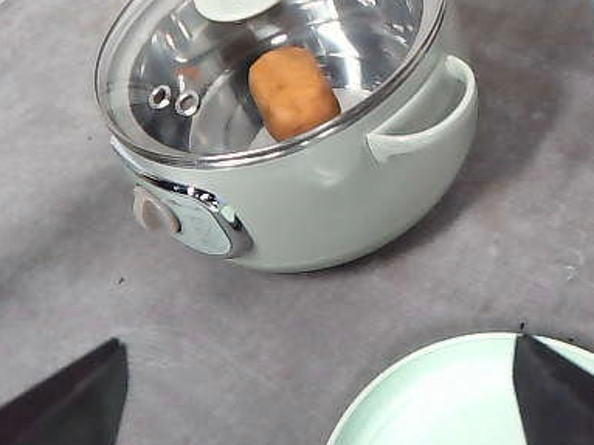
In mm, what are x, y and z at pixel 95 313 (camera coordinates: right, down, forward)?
(-151, 68, 537)

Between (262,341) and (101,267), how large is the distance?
16.5cm

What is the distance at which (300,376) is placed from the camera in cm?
45.1

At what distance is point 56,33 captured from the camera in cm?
79.4

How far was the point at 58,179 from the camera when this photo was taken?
0.643 meters

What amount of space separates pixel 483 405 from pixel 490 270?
92mm

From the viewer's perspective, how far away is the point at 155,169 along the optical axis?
0.417 m

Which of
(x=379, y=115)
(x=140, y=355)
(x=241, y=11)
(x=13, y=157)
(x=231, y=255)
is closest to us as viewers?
(x=379, y=115)

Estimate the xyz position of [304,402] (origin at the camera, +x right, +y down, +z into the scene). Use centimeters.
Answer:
(0.5, 11.1, 44.0)

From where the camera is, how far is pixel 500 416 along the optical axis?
0.387m

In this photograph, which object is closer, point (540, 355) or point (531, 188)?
point (540, 355)

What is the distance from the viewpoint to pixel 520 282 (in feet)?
1.432

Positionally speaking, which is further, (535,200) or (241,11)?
(535,200)

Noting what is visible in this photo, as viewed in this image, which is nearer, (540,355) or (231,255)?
(540,355)

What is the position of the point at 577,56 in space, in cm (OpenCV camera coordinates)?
(21.4, -12.6, 52.4)

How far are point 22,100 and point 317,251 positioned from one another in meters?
0.443

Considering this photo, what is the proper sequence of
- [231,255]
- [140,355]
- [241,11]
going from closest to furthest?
[241,11] < [231,255] < [140,355]

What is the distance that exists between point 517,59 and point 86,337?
0.391 m

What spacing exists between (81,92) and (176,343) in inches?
13.00

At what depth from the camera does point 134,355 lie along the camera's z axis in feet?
1.651

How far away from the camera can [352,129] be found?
1.236ft

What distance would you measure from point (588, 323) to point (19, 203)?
1.594 ft

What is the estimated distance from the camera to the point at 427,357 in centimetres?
40.4
